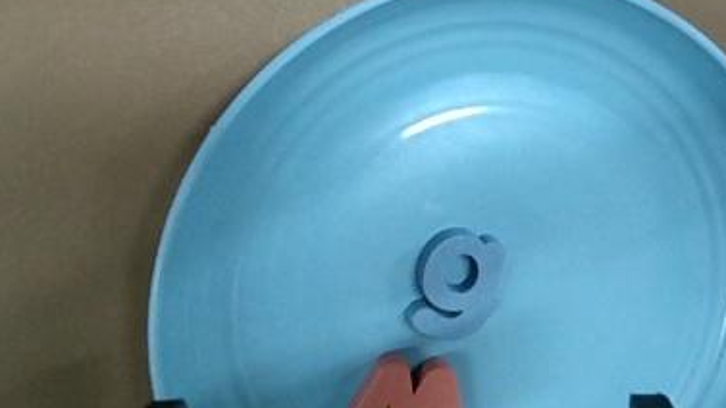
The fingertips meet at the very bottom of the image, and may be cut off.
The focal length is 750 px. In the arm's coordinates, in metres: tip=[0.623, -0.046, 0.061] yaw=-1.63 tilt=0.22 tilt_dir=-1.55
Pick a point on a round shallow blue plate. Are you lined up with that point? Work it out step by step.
Round shallow blue plate: at (544, 112)
Spot straight below the gripper: (376, 313)
Error right in the image ≈ 0.054 m
Error up in the image ≈ 0.059 m
Image right, in the arm's axes = (cos(yaw), sin(yaw)) = (cos(-1.63), sin(-1.63)) = (-0.059, -0.998)
Image up, in the arm's axes = (-sin(yaw), cos(yaw)) = (0.998, -0.059)
Move = error right · image right + error up · image up = 0.054 · (-0.059, -0.998) + 0.059 · (0.998, -0.059) = (0.056, -0.057) m
New position = tip + move = (0.623, -0.046) + (0.056, -0.057) = (0.679, -0.103) m
Distance to move = √(0.056² + (-0.057)²) = 0.080 m
Lined up (within 0.02 m)? 0.080 ≥ 0.02, so no
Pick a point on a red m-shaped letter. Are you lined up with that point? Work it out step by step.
Red m-shaped letter: at (428, 393)
Spot straight below the gripper: (376, 313)
Error right in the image ≈ 0.014 m
Error up in the image ≈ -0.024 m
Image right, in the arm's axes = (cos(yaw), sin(yaw)) = (cos(-1.63), sin(-1.63)) = (-0.059, -0.998)
Image up, in the arm's axes = (-sin(yaw), cos(yaw)) = (0.998, -0.059)
Move = error right · image right + error up · image up = 0.014 · (-0.059, -0.998) + (-0.024) · (0.998, -0.059) = (-0.025, -0.013) m
New position = tip + move = (0.623, -0.046) + (-0.025, -0.013) = (0.598, -0.059) m
Distance to move = √((-0.025)² + (-0.013)²) = 0.028 m
Lined up (within 0.02 m)? 0.028 ≥ 0.02, so no
